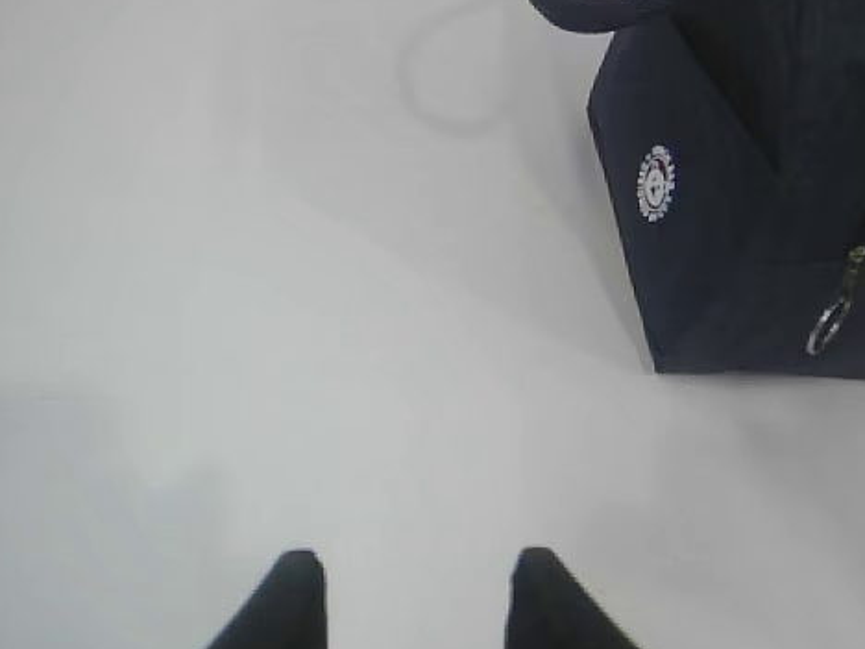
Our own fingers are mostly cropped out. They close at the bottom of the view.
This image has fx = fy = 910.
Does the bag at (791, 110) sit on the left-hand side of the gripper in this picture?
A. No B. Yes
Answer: A. No
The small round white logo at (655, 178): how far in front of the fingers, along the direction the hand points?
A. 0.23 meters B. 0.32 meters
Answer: B. 0.32 meters
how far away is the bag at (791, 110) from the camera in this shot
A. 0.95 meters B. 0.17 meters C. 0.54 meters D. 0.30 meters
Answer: D. 0.30 meters
